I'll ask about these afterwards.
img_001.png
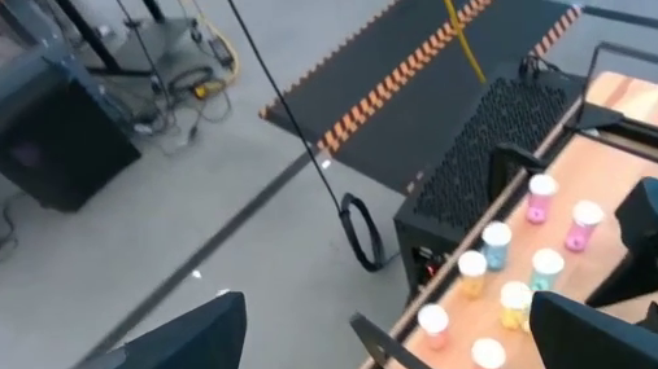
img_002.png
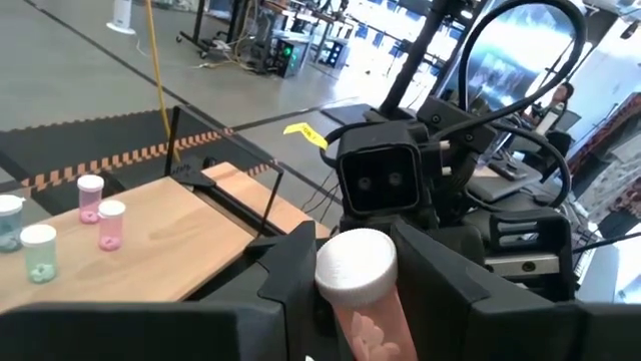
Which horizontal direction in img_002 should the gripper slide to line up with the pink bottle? left
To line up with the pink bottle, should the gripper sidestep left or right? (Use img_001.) right
